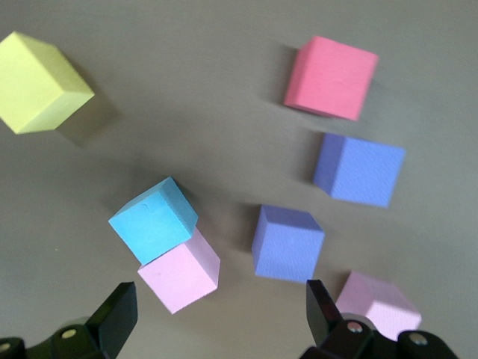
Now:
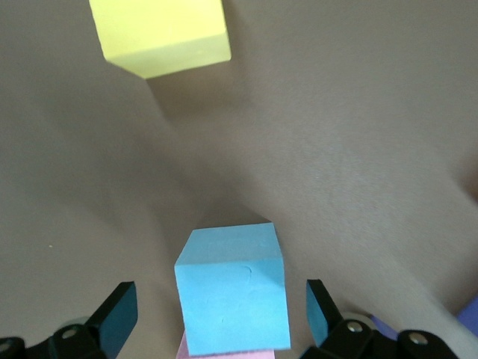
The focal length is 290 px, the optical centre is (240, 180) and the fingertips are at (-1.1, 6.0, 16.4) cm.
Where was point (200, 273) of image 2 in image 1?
[122, 218]
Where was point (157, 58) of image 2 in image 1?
[45, 119]
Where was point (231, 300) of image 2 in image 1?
[146, 225]
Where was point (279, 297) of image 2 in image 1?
[170, 212]
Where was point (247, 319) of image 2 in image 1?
[160, 231]
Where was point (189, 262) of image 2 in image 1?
[115, 215]
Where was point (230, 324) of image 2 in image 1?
[153, 238]
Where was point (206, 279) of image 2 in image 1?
[127, 220]
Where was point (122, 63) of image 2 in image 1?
[28, 130]
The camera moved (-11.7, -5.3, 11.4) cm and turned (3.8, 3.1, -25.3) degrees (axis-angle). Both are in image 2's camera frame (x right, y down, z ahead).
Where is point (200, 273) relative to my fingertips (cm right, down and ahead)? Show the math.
Match in image 1: (122, 218)
Lens distortion: small
Corrected for the turn = (122, 218) rotated by (-3.8, -3.1, 25.3) degrees = (94, 179)
Disparity in x = 94 - 200 = -106 px
Pixels from centre = 94 - 240 = -146 px
Depth = (focal length × move right - pixels from centre × move ahead) / disparity = (290 × (-11.7) - (-146) × 11.4) / (-106) = (-3393 - (-1664.4)) / (-106) = -1728.6 / (-106) = 16.3 cm
Right of the camera = (x - centre x) × depth / focal length = (200 - 240) × 16.3 / 290 = -2.2 cm
Down from the camera = (y - centre y) × depth / focal length = (273 - 180) × 16.3 / 290 = 5.2 cm
Offset = (right, down, depth) - fingertips = (-2.2, 5.2, 16.3) - (-1.1, 6.0, 16.4) = (-1.1, -0.8, -0.1) cm
Between the fingers? yes
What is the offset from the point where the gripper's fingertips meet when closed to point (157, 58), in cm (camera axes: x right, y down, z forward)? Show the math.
Match in image 1: (45, 119)
Lens distortion: small
Corrected for the turn = (45, 119) rotated by (-3.8, -3.1, 25.3) degrees = (68, 55)
Disparity in x = 68 - 157 = -89 px
Pixels from centre = 68 - 240 = -172 px
Depth = (focal length × move right - pixels from centre × move ahead) / disparity = (290 × (-11.7) - (-172) × 11.4) / (-89) = (-3393 - (-1960.8)) / (-89) = -1432.2 / (-89) = 16.1 cm
Right of the camera = (x - centre x) × depth / focal length = (157 - 240) × 16.1 / 290 = -4.6 cm
Down from the camera = (y - centre y) × depth / focal length = (58 - 180) × 16.1 / 290 = -6.8 cm
Offset = (right, down, depth) - fingertips = (-4.6, -6.8, 16.1) - (-1.1, 6.0, 16.4) = (-3.5, -12.8, -0.3) cm
Between the fingers? no
